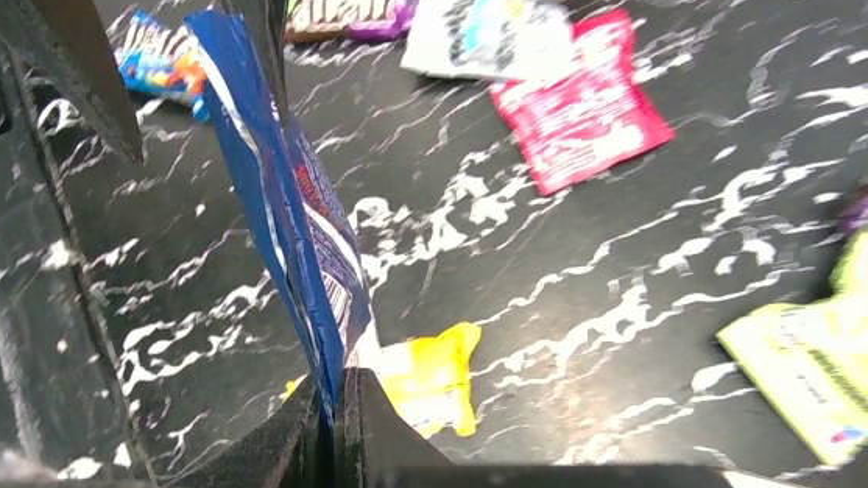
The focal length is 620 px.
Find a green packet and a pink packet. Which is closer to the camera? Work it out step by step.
Green packet: at (803, 351), depth ≈ 32.0 cm
Pink packet: at (578, 125), depth ≈ 37.6 cm
Compare the depths: 32.0 < 37.6
Answer: green packet
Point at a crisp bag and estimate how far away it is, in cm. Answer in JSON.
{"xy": [304, 240], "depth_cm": 12.4}
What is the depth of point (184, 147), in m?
0.45
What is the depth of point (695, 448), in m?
0.34
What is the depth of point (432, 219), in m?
0.39
